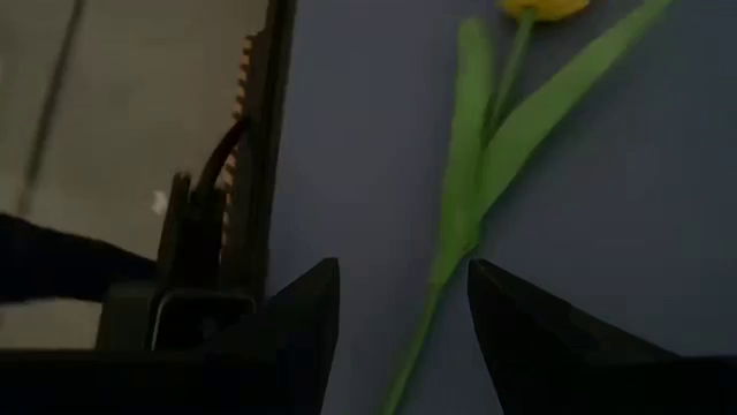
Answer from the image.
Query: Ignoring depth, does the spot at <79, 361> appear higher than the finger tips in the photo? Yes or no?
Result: No.
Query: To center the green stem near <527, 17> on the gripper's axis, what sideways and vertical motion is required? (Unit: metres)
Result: It's 0.043 metres to the right and 0.072 metres up.
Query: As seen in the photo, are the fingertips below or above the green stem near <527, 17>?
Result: The fingertips appear below the green stem near <527, 17> in the photo.
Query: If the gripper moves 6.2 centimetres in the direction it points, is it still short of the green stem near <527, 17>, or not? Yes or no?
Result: no
